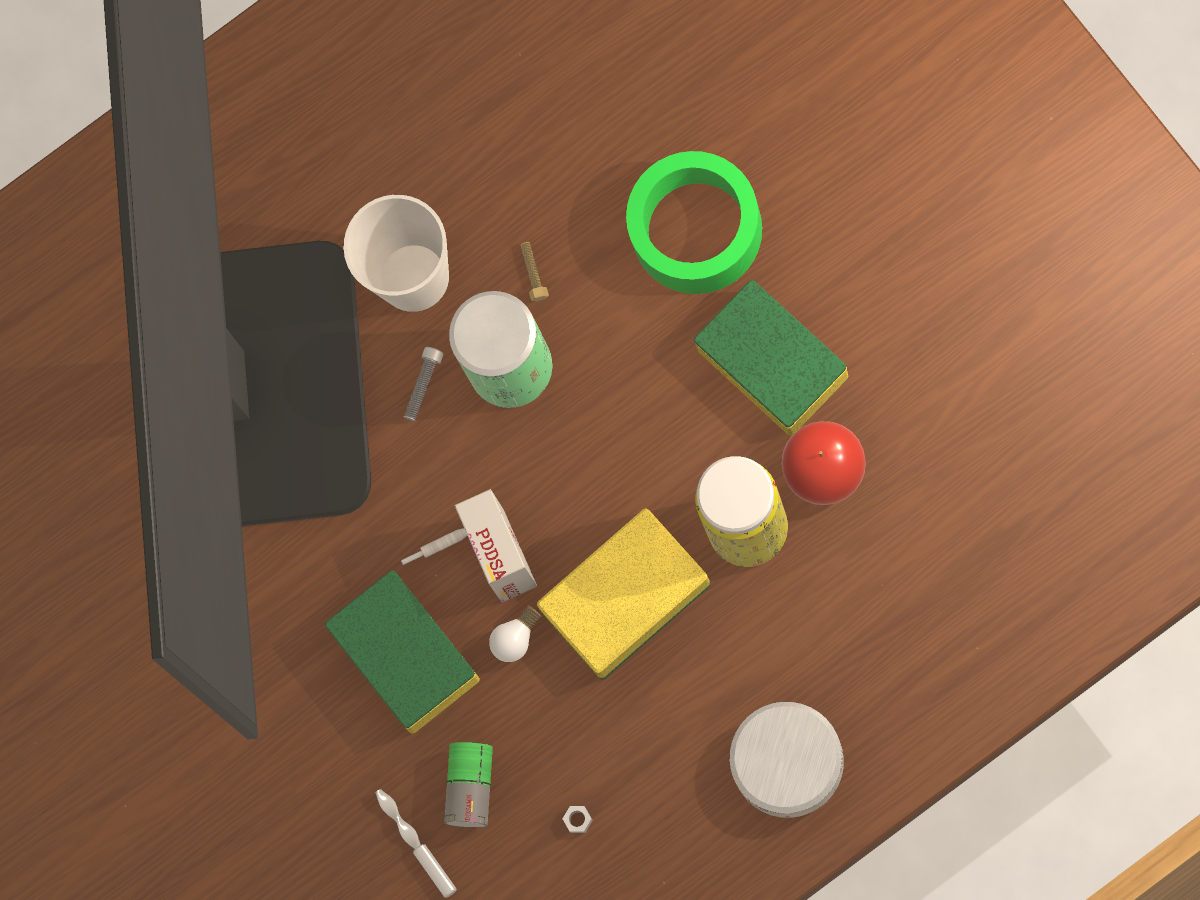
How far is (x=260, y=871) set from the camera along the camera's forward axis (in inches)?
146.88

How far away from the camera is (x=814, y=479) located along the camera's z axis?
3694mm

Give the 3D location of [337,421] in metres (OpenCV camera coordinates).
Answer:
(-0.205, -0.022, 3.787)

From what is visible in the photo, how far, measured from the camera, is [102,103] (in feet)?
15.611

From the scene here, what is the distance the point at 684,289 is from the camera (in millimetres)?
3778

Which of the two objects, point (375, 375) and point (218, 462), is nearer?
point (218, 462)

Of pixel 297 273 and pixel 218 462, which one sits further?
pixel 297 273

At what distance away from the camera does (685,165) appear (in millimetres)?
3761

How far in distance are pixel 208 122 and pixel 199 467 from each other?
1.124 ft

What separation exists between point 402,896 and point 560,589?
26.4 centimetres

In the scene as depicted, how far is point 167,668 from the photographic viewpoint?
3.278 metres

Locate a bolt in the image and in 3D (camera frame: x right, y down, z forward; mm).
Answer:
(423, 381), at (-137, -53, 3785)

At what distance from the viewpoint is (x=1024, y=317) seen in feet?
12.331

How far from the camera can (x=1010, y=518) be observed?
3.728m

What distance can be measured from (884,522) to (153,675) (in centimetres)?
57.9

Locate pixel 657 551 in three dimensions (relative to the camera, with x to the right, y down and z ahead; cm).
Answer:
(4.4, 7.8, 371.4)

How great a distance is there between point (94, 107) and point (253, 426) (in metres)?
1.041
